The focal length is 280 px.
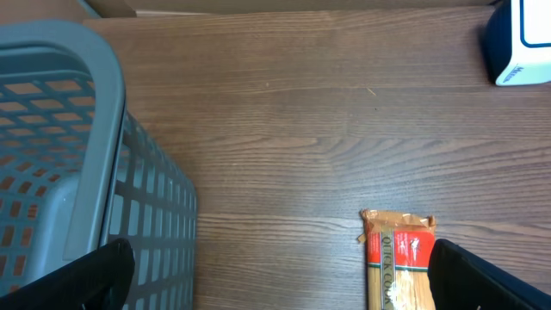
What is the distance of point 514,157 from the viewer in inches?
15.88

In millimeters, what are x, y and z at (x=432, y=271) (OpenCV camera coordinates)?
(55, 41, 98)

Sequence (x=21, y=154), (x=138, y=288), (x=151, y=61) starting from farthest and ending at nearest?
(x=151, y=61) → (x=21, y=154) → (x=138, y=288)

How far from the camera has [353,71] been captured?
47.2 cm

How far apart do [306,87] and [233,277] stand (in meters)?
0.317

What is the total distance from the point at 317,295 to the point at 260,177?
0.183 meters

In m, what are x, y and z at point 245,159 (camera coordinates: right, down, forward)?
(-0.049, 0.006, 0.442)

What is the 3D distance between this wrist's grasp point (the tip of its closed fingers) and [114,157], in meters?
0.119

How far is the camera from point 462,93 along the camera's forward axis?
441 mm

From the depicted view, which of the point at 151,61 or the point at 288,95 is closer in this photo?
the point at 288,95

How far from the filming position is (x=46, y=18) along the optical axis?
55.7 cm

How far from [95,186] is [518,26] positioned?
534mm

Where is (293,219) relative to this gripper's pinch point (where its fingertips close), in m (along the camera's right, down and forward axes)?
(0.024, 0.058, 0.312)

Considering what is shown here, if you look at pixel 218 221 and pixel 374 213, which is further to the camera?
pixel 218 221

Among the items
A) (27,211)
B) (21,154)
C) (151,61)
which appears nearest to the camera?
(21,154)

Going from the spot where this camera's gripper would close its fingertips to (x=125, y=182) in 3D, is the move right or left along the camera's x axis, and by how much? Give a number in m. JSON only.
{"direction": "left", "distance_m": 0.110}

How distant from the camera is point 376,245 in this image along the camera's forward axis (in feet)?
1.183

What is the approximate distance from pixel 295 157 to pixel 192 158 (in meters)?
0.166

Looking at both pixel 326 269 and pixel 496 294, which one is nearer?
pixel 496 294

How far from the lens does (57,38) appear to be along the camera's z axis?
0.186m

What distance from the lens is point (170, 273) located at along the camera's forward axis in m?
0.078

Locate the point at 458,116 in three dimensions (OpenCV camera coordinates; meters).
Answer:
(0.281, -0.061, 0.430)

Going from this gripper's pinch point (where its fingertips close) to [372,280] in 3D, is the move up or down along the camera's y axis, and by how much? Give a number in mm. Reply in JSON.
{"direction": "down", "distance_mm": 125}

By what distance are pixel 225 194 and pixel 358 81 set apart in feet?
0.930

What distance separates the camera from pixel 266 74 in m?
0.486

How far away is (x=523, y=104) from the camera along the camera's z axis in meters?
0.426

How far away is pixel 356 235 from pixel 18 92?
41.0cm
